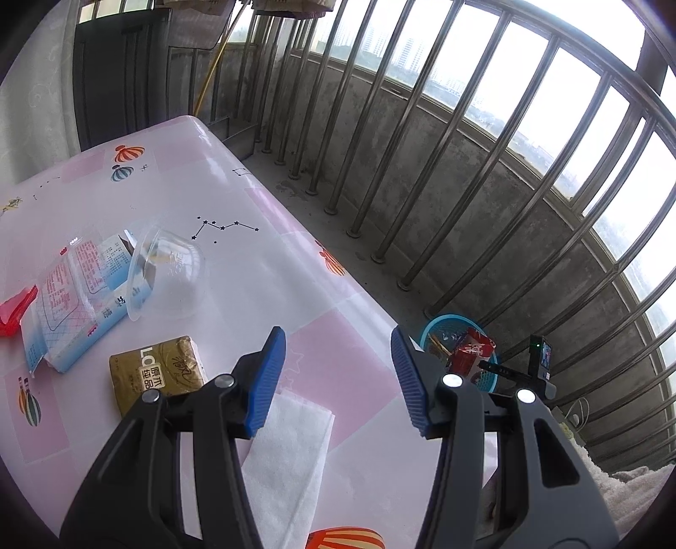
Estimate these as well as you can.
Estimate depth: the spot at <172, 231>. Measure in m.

0.237 meters.

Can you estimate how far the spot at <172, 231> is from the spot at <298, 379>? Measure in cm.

20.2 centimeters.

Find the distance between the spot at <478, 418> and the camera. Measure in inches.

2.2 inches.

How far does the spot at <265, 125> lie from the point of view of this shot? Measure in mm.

1235 millimeters.

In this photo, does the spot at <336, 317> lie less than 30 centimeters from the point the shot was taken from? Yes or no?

Yes.

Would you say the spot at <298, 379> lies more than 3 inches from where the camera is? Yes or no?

Yes.

